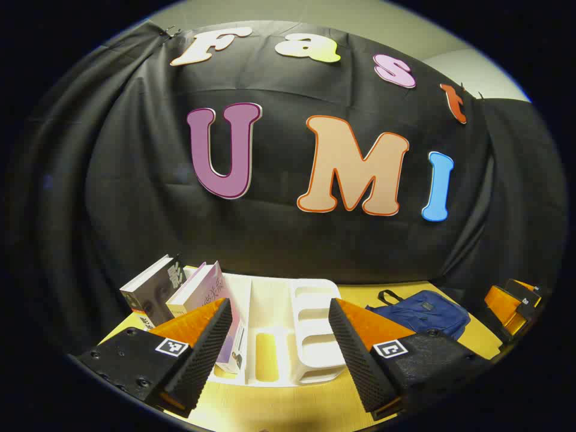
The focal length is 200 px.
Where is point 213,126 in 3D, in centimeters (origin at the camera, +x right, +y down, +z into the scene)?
(-21.0, -29.4, 46.6)

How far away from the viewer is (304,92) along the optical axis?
1.403 ft

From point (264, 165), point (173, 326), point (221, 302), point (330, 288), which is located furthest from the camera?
point (264, 165)

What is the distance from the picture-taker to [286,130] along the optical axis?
457 mm

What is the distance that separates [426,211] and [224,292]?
2.199 feet

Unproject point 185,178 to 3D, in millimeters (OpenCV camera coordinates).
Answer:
(-315, -133, 520)

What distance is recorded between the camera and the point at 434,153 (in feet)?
1.578

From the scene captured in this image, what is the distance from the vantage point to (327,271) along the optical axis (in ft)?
2.033

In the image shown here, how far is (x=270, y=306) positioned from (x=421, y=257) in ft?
2.000

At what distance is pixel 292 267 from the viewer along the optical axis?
61.6 cm

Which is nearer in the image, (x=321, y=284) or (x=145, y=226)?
(x=321, y=284)

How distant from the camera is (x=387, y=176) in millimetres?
500

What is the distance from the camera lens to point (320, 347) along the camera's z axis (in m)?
0.232

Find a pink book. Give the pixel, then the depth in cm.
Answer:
(205, 288), 26.4 cm

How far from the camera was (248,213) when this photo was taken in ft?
1.811

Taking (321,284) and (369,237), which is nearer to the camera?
(321,284)

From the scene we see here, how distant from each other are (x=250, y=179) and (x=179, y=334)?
1.540 feet

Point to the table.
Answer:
[289, 408]

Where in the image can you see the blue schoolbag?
(420,311)

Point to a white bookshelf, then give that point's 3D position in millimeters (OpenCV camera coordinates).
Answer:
[313,311], at (48, 201, 314)

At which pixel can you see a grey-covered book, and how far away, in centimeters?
(148,294), 20.4 centimeters

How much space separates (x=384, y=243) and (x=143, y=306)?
660 mm
